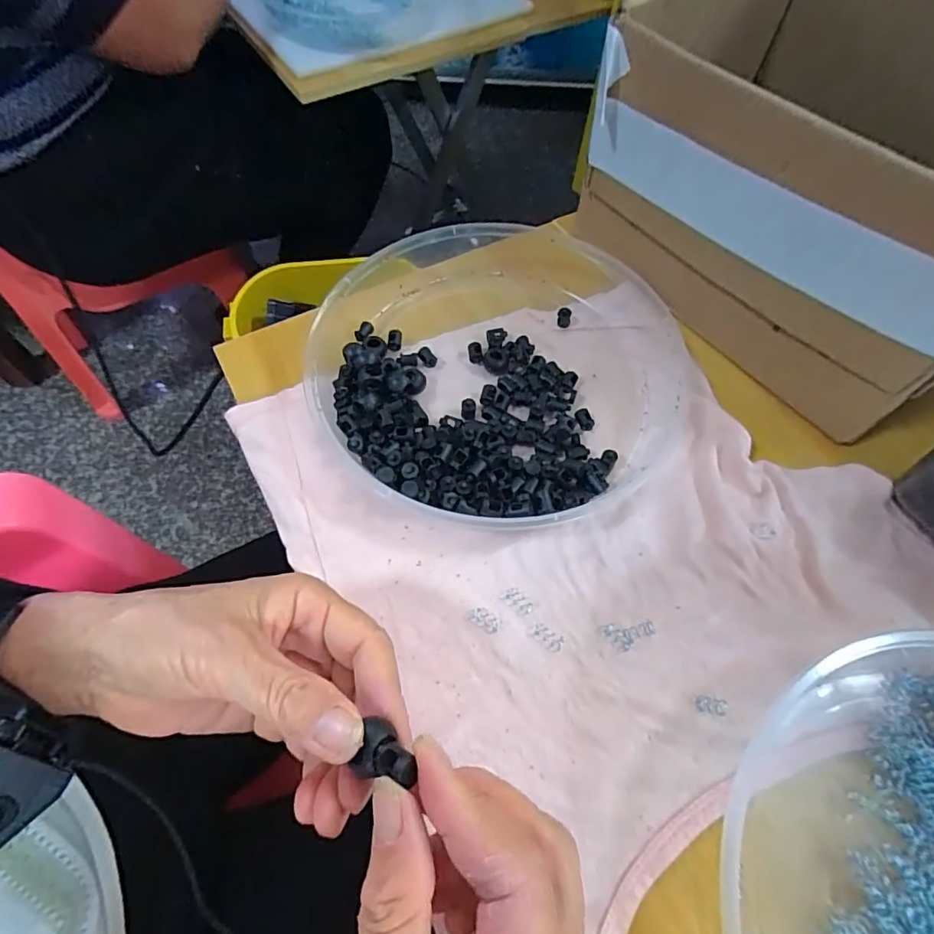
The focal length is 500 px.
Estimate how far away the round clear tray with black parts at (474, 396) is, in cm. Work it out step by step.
Edge pixels: (306, 372), (689, 372)
Physical size ≈ 25.9 cm
Apparent size = 689 − 306 = 383 px
Distance from the camera = focal length × physical size ÷ apparent size = 500 × 25.9 ÷ 383 = 33.8 cm
